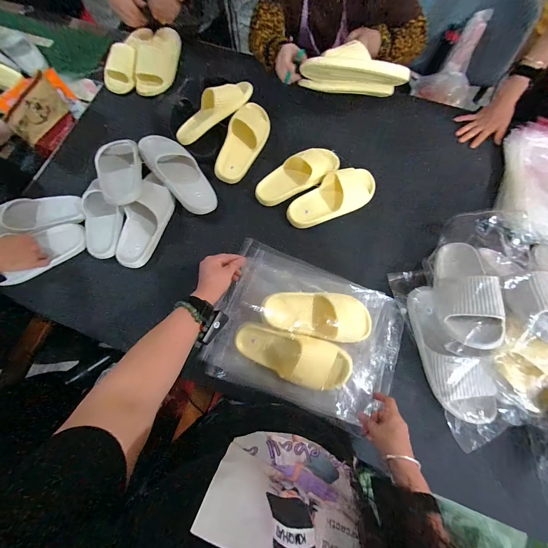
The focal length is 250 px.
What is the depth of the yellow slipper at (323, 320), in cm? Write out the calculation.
Edges: (262, 302), (372, 324)
Physical size parallel to the image plane ≈ 23.5 cm
Size in the image = √((372 − 262)² + (324 − 302)²) = 112 px
Distance from the camera = focal length × physical size ÷ size in the image = 250 × 23.5 ÷ 112 = 52.5 cm
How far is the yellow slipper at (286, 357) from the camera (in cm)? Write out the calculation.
Edges: (234, 342), (352, 373)
Physical size parallel to the image plane ≈ 26.0 cm
Size in the image = √((352 − 234)² + (373 − 342)²) = 122 px
Distance from the camera = focal length × physical size ÷ size in the image = 250 × 26.0 ÷ 122 = 53.3 cm
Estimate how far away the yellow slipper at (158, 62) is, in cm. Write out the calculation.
Edges: (162, 27), (152, 96)
Physical size parallel to the image plane ≈ 22.7 cm
Size in the image = √((162 − 152)² + (96 − 27)²) = 70 px
Distance from the camera = focal length × physical size ÷ size in the image = 250 × 22.7 ÷ 70 = 81.1 cm
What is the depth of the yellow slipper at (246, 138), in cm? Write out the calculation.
Edges: (257, 104), (230, 184)
Physical size parallel to the image plane ≈ 24.0 cm
Size in the image = √((257 − 230)² + (184 − 104)²) = 84 px
Distance from the camera = focal length × physical size ÷ size in the image = 250 × 24.0 ÷ 84 = 71.4 cm
